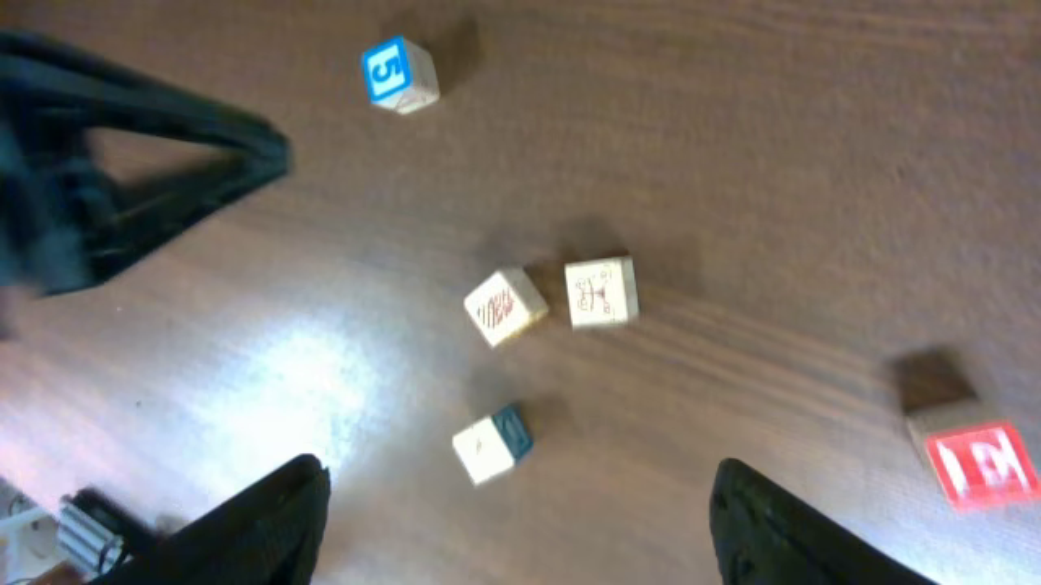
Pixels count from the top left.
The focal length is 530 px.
Judging by the image, how wide do you think the blue-faced cube at x=396, y=64 is in mm?
=> approximately 40 millimetres
